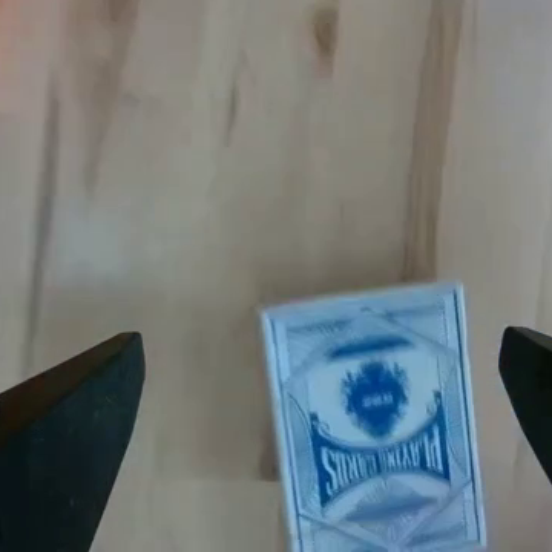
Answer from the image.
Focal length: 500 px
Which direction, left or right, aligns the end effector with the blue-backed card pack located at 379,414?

right

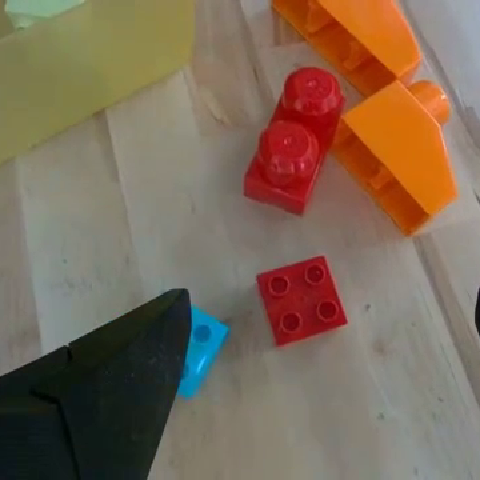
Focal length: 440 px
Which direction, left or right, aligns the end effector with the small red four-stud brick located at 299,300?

left

